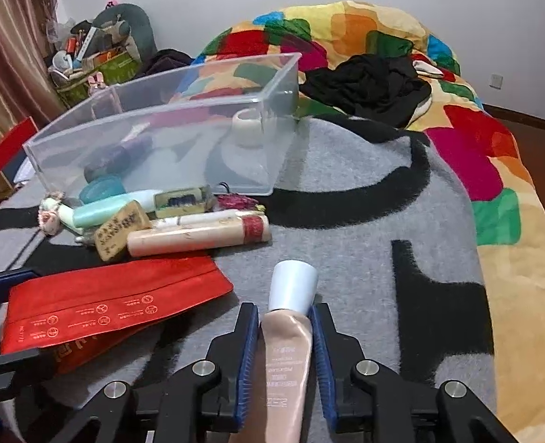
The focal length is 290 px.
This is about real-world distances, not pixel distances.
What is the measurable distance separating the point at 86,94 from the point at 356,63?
1.699m

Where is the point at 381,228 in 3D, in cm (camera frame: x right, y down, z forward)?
(6.6, 0.4, 16.7)

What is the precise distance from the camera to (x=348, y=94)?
21.72 inches

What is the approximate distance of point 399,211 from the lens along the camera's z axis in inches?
6.92

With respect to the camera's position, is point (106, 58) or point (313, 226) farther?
point (106, 58)

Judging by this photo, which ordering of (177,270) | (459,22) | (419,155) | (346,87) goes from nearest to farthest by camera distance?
(177,270) < (419,155) < (346,87) < (459,22)

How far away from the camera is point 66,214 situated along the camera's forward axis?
0.675ft

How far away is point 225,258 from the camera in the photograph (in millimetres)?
166

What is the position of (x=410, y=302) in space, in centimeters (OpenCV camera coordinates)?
(6.8, 3.9, 12.7)

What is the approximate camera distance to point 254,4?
4.437 feet

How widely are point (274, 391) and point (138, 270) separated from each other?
0.098 meters

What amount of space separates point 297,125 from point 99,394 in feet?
0.877

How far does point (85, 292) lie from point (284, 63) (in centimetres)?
27.2

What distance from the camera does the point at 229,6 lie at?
1378 mm

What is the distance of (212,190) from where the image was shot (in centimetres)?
19.7

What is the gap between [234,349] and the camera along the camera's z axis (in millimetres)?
86

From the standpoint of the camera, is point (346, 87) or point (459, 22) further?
point (459, 22)

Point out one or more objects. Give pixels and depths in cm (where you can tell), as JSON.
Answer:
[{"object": "clear bin", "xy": [174, 116]}, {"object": "beige tube", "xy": [281, 381], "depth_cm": 9.7}]
